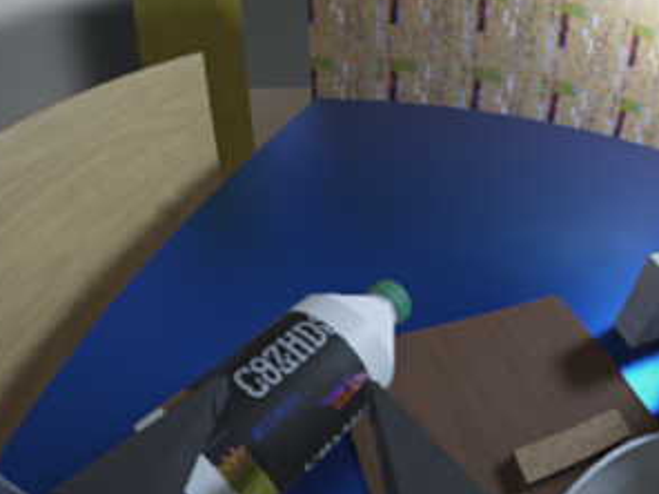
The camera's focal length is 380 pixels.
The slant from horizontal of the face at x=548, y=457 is 1°.
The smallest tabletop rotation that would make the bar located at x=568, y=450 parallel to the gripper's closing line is 10°.
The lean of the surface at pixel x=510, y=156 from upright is 90°.
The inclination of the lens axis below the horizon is 35°.
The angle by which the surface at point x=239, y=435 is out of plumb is 63°.
